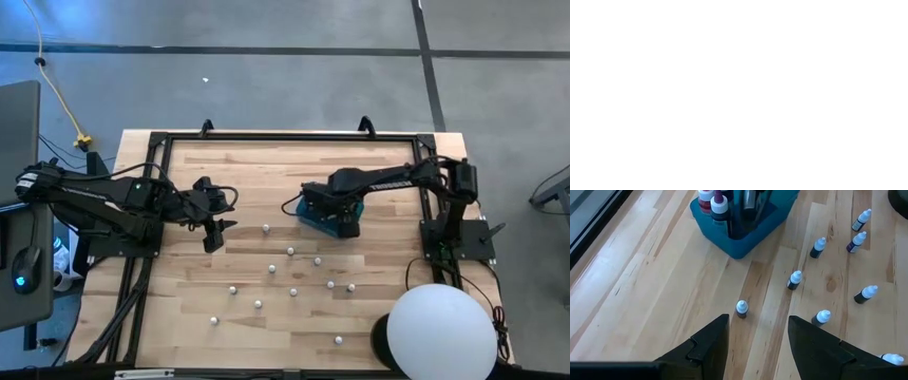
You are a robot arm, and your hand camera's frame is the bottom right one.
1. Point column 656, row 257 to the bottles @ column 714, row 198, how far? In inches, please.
6.5 in
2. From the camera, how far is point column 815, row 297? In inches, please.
13.2 in
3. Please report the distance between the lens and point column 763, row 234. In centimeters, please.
37.5 cm
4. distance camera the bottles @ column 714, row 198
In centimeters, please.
29.9 cm
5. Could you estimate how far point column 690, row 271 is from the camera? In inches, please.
14.2 in
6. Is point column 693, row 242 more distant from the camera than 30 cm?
Yes
